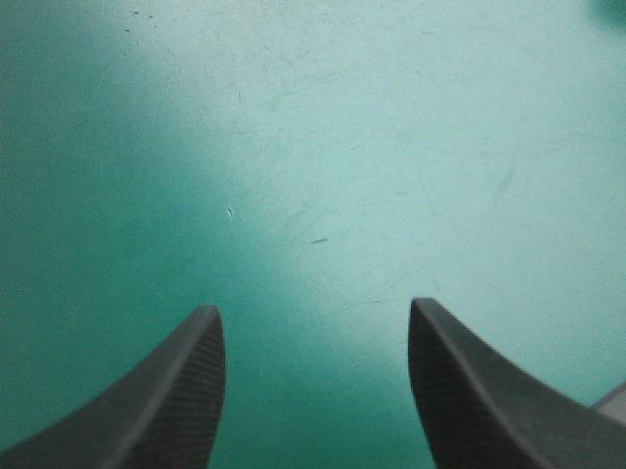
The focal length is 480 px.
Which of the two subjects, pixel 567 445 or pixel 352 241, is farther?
pixel 352 241

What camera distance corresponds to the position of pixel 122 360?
23.6 centimetres

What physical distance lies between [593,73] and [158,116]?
23.6 cm

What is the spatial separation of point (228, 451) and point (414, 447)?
82 millimetres

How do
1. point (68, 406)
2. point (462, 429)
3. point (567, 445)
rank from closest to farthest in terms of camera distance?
point (567, 445), point (462, 429), point (68, 406)

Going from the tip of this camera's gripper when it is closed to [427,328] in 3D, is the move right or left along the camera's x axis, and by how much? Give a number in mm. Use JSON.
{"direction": "right", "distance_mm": 23}

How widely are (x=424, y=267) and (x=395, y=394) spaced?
2.37 inches

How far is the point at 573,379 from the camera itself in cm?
21.3

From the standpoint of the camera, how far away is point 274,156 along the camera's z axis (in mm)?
262

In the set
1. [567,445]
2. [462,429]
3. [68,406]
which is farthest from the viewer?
[68,406]

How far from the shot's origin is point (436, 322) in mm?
101

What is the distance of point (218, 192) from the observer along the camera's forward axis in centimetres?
25.9

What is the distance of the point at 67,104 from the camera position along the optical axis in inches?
11.26

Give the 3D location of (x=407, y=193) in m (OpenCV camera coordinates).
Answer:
(0.050, -0.009, 0.248)

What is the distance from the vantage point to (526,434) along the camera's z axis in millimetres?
64

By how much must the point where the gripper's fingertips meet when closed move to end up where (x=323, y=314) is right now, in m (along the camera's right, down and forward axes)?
(0.005, 0.019, 0.113)

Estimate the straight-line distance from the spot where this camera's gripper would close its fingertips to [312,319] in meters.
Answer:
0.12

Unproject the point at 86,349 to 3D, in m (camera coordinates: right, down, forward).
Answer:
(-0.109, 0.068, 0.240)

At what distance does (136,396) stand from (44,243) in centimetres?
21.5

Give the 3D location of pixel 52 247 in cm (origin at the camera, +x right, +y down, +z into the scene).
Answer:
(-13.7, 2.0, 25.9)

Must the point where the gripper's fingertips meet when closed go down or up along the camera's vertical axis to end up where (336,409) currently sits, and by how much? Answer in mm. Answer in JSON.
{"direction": "down", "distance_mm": 59}

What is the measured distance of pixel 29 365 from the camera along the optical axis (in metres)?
0.24

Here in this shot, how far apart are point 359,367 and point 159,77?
19.7 cm

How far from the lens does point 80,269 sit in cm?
25.4

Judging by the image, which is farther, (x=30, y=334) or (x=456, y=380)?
(x=30, y=334)

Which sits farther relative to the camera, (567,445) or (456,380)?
(456,380)

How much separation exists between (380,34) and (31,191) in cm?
21.4
